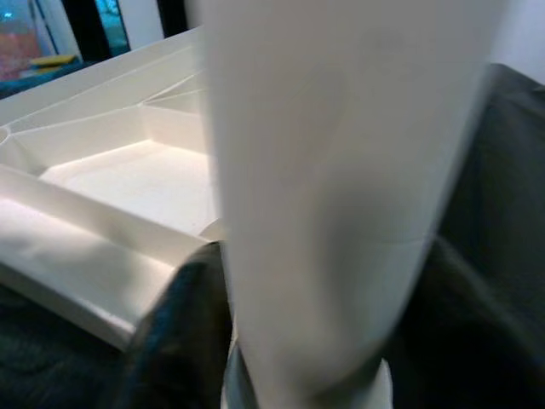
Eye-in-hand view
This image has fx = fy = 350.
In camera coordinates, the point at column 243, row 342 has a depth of 67 mm.
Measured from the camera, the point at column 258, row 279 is 57 mm away.
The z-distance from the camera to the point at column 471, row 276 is 62 mm.
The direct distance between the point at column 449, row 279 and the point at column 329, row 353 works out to 25 mm.
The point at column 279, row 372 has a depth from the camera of 64 mm.
